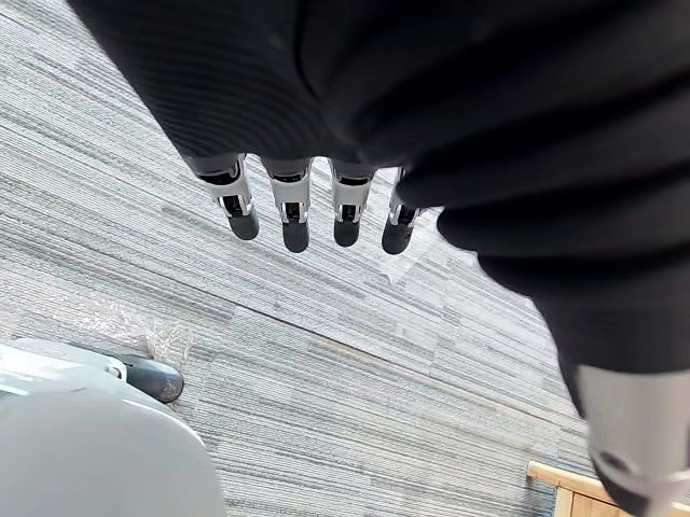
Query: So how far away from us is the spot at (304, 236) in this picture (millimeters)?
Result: 198 millimeters.
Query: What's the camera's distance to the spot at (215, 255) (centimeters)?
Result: 57.2 centimeters.
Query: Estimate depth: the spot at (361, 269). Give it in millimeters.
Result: 687 millimeters.
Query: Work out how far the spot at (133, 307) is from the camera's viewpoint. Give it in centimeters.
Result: 51.6 centimeters.
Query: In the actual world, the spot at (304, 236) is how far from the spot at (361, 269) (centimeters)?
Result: 49.2 centimeters.
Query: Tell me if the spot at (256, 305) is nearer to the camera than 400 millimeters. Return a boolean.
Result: False
